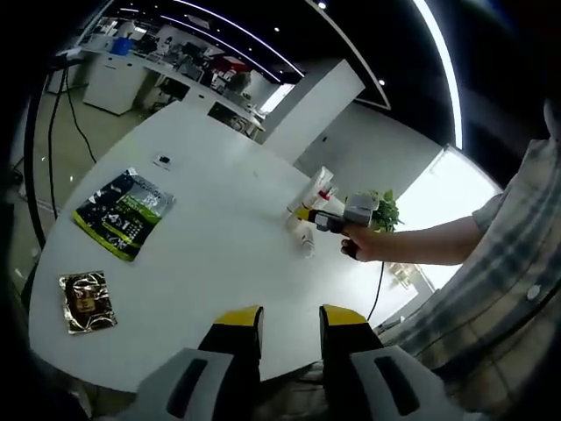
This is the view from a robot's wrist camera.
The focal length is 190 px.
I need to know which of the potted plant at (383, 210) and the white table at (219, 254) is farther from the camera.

The potted plant.

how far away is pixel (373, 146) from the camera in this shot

~2.795m.

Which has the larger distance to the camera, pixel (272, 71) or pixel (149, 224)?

Pixel (272, 71).

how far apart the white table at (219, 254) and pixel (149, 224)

~0.118m.

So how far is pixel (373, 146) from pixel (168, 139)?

~3.197m.

